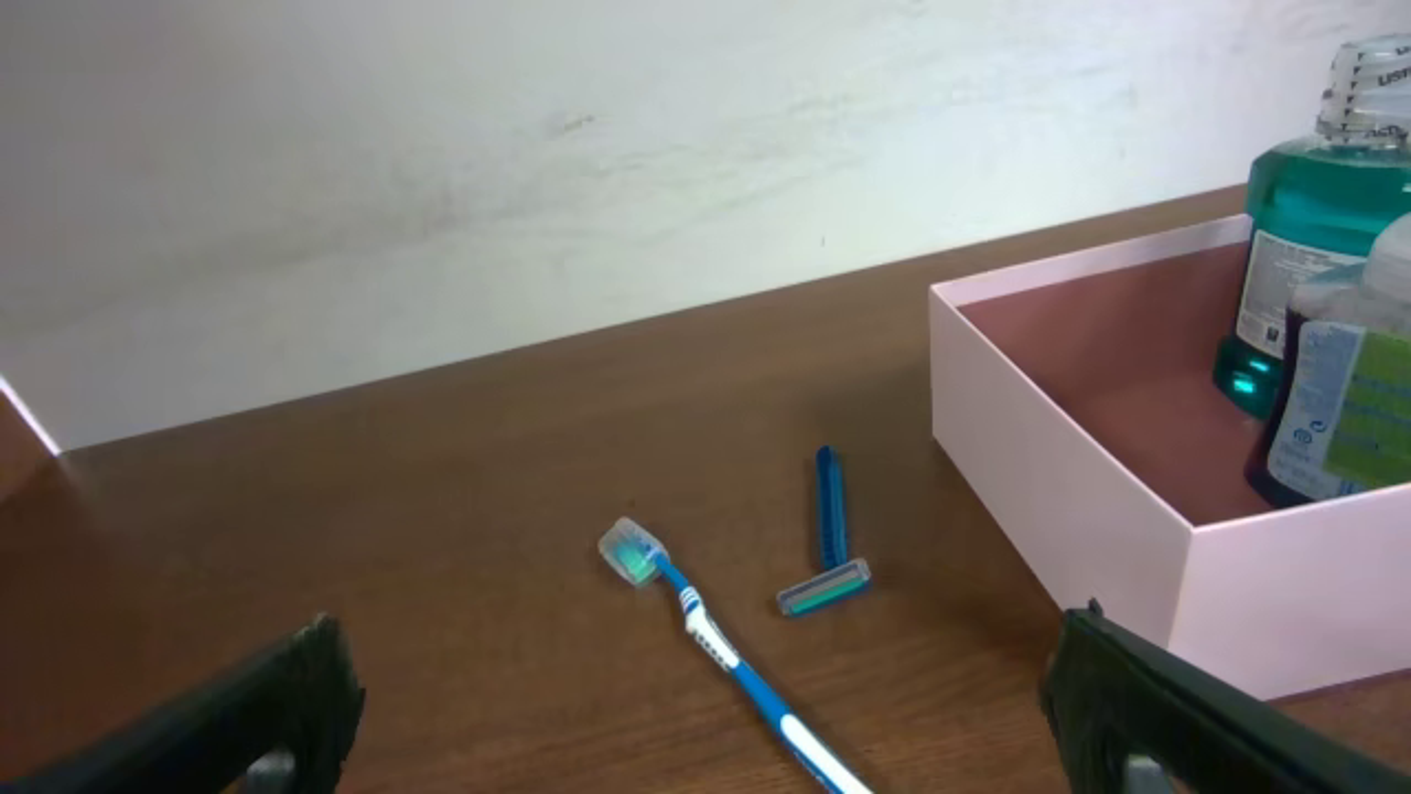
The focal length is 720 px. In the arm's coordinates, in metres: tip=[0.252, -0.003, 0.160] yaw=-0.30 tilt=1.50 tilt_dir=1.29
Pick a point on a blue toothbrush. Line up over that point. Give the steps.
Blue toothbrush: pixel (633, 552)
Where the gripper would land: below the picture
Error right in the picture: about -0.068 m
Error up in the picture: about 0.202 m
Picture right, in the arm's axes = (cos(yaw), sin(yaw)) = (cos(-0.30), sin(-0.30)) = (0.955, -0.296)
Picture up, in the arm's axes = (-sin(yaw), cos(yaw)) = (0.296, 0.955)
Move = error right * picture right + error up * picture up = -0.068 * (0.955, -0.296) + 0.202 * (0.296, 0.955) = (-0.005, 0.213) m
Target = tip + move = (0.252, -0.003) + (-0.005, 0.213) = (0.247, 0.210) m
Distance to move = sqrt((-0.005)^2 + 0.213^2) = 0.213 m
Lined up to begin with (within 0.02 m)? 0.213 >= 0.02, so no
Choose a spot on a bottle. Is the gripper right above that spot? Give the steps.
Bottle: pixel (1330, 179)
Where the gripper would land: below the picture
Error right in the picture: about 0.252 m
Error up in the picture: about 0.234 m
Picture right, in the arm's axes = (cos(yaw), sin(yaw)) = (cos(-0.30), sin(-0.30)) = (0.955, -0.296)
Picture up, in the arm's axes = (-sin(yaw), cos(yaw)) = (0.296, 0.955)
Move = error right * picture right + error up * picture up = 0.252 * (0.955, -0.296) + 0.234 * (0.296, 0.955) = (0.310, 0.149) m
Target = tip + move = (0.252, -0.003) + (0.310, 0.149) = (0.562, 0.146) m
Distance to move = sqrt(0.310^2 + 0.149^2) = 0.344 m
Lined up (within 0.02 m)? 0.344 >= 0.02, so no
